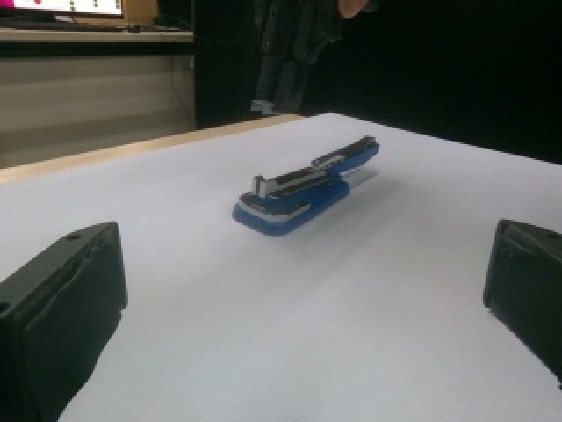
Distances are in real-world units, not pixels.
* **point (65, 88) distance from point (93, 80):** 11.7 centimetres
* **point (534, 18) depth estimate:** 80.3 centimetres
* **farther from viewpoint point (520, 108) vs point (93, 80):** point (93, 80)
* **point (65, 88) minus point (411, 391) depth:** 123.8 centimetres
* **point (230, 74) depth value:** 160.6 centimetres
